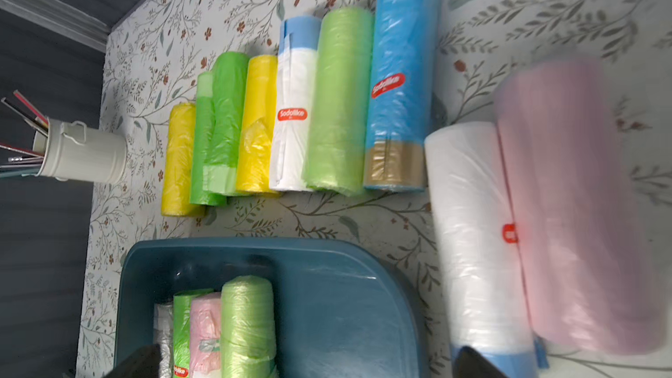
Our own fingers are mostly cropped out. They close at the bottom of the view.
**Tell me whether the white roll near 469,199 sits left of the fingers. Write 1 for yes and 0 for no.**
0

**Say how far the tool tip is from the pale green roll near 343,69. [centimeters]**
19.3 centimetres

**Looking at the image, how far left or right of the fingertips is the pink roll near 596,302, in centimeters?**
right 12.4 centimetres

**Along the approach axis only, how far from the fingertips to the pink roll near 596,302, in centimeters?**
3.4 centimetres

**how far do the fingers have to go forward to get to the white roll near 469,199
[centimeters]**
8.9 centimetres

